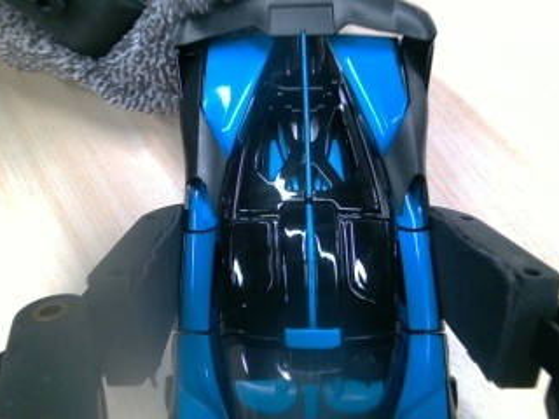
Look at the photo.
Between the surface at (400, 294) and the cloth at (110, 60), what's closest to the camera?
The surface at (400, 294) is the nearer one.

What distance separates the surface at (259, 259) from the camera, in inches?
Maybe 3.2 inches.

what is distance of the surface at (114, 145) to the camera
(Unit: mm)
140 millimetres, roughly.

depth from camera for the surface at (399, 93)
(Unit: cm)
The depth is 8.7 centimetres.

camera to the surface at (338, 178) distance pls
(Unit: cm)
Close to 8.4 centimetres.

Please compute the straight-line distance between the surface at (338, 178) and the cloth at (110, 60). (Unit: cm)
It comes to 8.1 centimetres.

